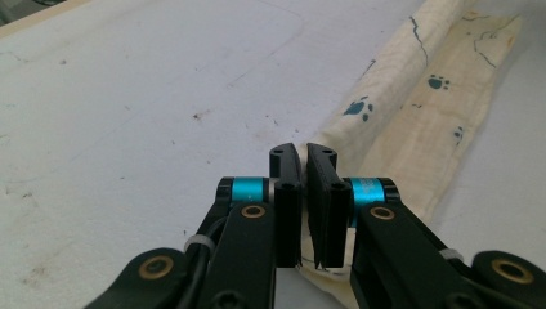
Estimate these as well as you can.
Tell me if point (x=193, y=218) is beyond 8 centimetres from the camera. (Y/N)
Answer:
Y
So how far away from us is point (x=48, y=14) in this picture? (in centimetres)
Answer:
Around 31.7 centimetres.
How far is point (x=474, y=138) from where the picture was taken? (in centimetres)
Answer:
I'd estimate 18.5 centimetres.
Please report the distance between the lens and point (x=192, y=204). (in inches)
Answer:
Roughly 6.4 inches.
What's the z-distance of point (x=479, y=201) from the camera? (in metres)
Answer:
Approximately 0.156 metres.
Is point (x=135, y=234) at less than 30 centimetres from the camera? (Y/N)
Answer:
Y
